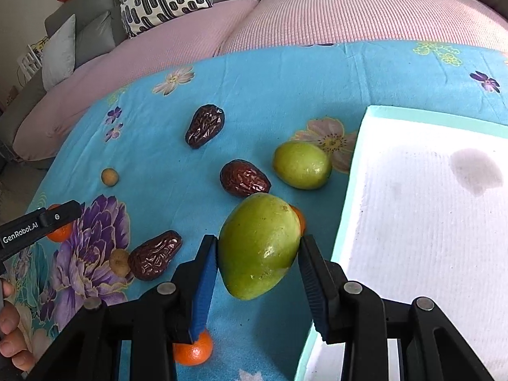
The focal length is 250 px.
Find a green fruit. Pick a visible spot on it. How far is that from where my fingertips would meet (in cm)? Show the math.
Where the fingertips would meet: at (258, 246), depth ≈ 12.9 cm
Green fruit: at (260, 234), depth ≈ 10.5 cm
Forward = object depth − fingertip depth = 10.5 − 12.9 = -2.4 cm
Right of the fingertips ≈ 0.1 cm
Down from the fingertips ≈ -1.2 cm
Straight-line distance = √(forward² + right² + down²) = √((-2.4)² + 0.1² + (-1.2)²) = 2.7 cm
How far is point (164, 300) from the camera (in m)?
0.07
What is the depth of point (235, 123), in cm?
28.8
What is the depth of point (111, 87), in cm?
58.1
